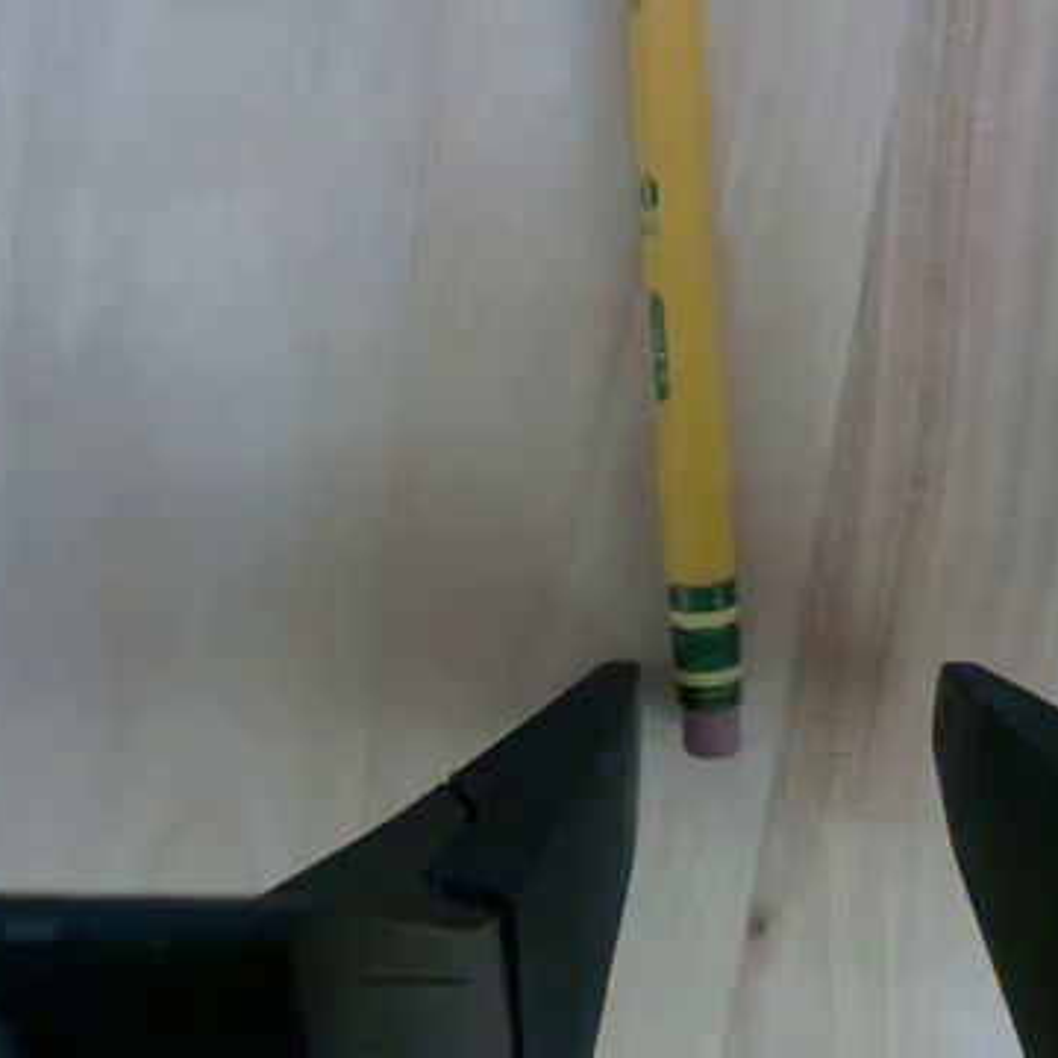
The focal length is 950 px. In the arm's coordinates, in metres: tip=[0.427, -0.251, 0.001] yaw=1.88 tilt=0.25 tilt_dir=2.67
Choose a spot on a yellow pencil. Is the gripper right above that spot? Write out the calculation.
Yellow pencil: at (680, 171)
Spot straight below the gripper: (758, 700)
Offset right in the picture ≈ -0.010 m
Offset up in the picture ≈ 0.057 m
Picture right, in the arm's axes = (cos(yaw), sin(yaw)) = (cos(1.88), sin(1.88)) = (-0.304, 0.953)
Picture up, in the arm's axes = (-sin(yaw), cos(yaw)) = (-0.953, -0.304)
Move = offset right × picture right + offset up × picture up = -0.010 × (-0.304, 0.953) + 0.057 × (-0.953, -0.304) = (-0.051, -0.027) m
Target = tip + move = (0.427, -0.251) + (-0.051, -0.027) = (0.376, -0.278) m
Length of the move = √((-0.051)² + (-0.027)²) = 0.058 m
Lined up (within 0.02 m)? 0.058 ≥ 0.02, so no
